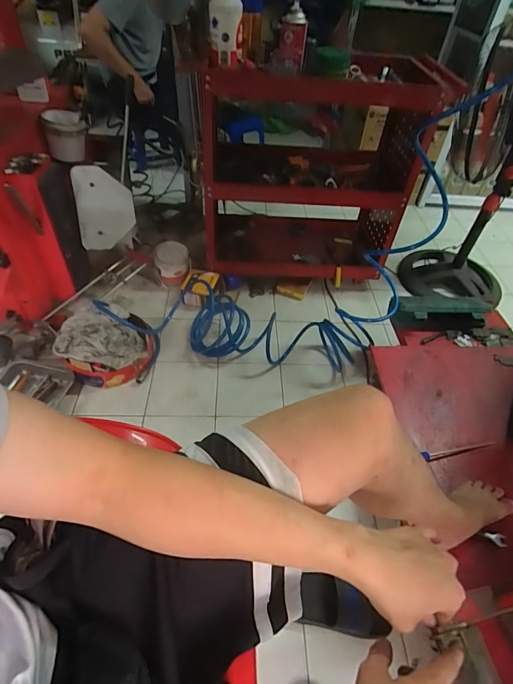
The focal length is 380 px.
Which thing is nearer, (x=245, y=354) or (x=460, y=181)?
(x=245, y=354)

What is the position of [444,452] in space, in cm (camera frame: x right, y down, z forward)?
(41.4, 24.4, 83.9)

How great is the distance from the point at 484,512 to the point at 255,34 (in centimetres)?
124.1

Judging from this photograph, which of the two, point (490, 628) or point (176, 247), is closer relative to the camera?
point (490, 628)

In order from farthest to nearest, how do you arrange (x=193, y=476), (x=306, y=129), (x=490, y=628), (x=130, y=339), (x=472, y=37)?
(x=306, y=129) → (x=472, y=37) → (x=130, y=339) → (x=490, y=628) → (x=193, y=476)

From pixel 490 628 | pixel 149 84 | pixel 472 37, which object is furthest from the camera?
pixel 149 84

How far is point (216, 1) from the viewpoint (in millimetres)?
859

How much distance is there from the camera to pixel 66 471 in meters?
0.28

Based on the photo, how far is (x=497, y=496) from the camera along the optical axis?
75.0 centimetres

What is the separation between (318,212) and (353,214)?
161mm

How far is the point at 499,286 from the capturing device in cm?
141.0

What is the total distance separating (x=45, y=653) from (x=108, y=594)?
0.194 feet

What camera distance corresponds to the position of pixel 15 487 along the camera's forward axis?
26.0cm

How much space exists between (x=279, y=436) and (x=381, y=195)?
101.1 cm

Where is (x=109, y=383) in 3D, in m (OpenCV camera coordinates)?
(-0.422, 0.119, 1.094)

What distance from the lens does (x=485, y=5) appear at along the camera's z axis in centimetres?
138.7

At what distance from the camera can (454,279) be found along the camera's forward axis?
1411 mm

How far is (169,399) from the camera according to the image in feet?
3.55

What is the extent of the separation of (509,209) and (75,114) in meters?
1.80

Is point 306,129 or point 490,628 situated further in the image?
point 306,129

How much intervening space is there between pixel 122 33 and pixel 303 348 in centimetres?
139.9

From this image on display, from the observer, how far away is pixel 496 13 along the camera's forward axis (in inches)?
50.67

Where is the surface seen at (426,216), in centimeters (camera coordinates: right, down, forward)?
(81.9, -60.7, 183.4)
